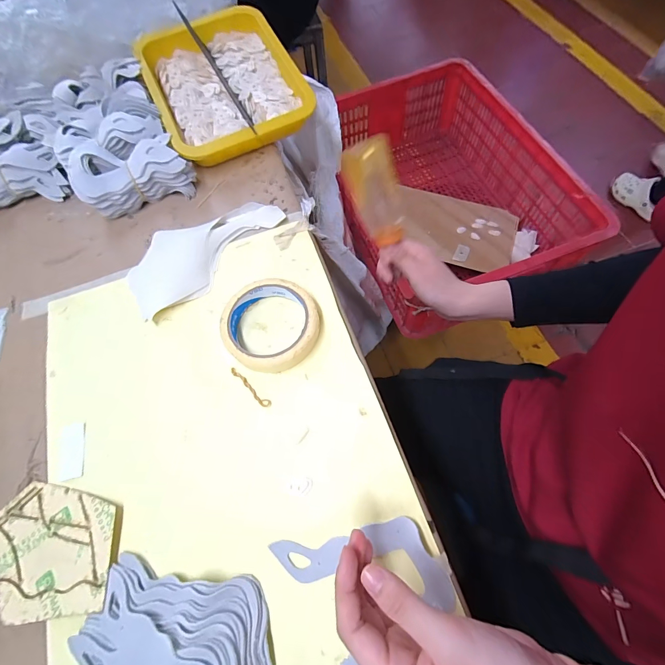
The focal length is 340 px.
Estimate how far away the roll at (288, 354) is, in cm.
35.0
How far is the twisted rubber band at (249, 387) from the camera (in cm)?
33.4
